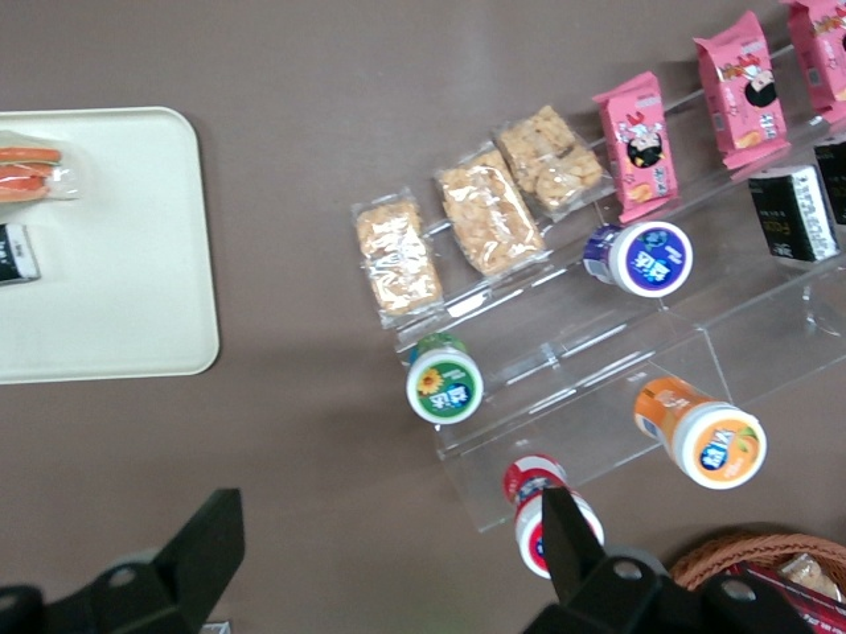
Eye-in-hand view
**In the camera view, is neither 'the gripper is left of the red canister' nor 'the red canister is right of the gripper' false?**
yes

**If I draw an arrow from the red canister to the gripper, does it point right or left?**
left

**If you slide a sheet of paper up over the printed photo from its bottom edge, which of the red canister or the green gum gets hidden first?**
the red canister

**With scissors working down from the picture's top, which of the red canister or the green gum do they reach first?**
the green gum

